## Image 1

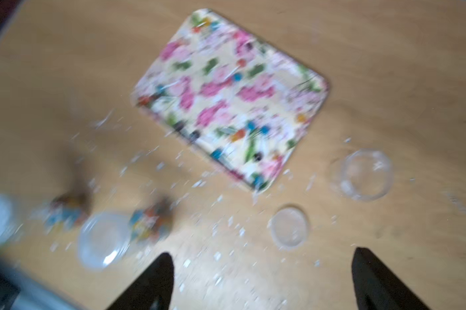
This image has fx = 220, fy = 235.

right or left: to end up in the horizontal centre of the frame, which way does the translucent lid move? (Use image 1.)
right
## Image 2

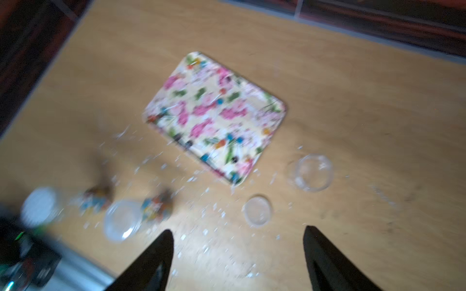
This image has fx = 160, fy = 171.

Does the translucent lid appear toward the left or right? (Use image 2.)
left
